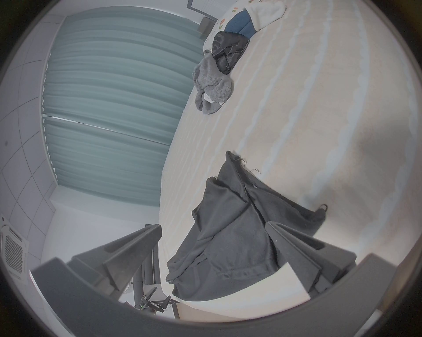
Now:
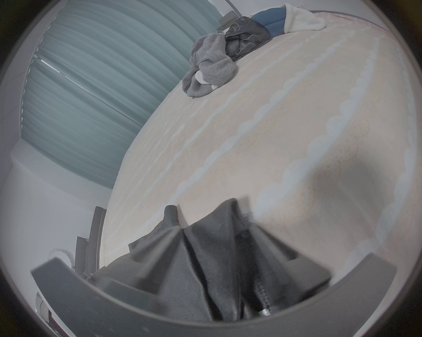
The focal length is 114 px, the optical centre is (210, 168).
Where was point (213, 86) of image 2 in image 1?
[220, 103]
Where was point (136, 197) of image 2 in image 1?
[189, 198]
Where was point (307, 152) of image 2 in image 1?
[279, 136]
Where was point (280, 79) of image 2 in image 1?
[261, 89]
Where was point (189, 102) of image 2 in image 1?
[207, 118]
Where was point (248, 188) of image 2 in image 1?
[255, 163]
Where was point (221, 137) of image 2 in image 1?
[236, 140]
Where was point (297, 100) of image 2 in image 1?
[272, 104]
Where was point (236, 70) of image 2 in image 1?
[232, 85]
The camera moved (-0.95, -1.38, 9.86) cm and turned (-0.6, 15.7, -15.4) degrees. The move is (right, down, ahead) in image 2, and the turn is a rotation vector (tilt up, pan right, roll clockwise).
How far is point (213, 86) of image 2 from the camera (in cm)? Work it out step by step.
Match in image 1: (220, 103)
Lens distortion: too large to triangulate
Depth: about 23.1 cm
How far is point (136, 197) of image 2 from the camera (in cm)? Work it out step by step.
Match in image 1: (189, 198)
Lens distortion: too large to triangulate
Depth: about 26.9 cm
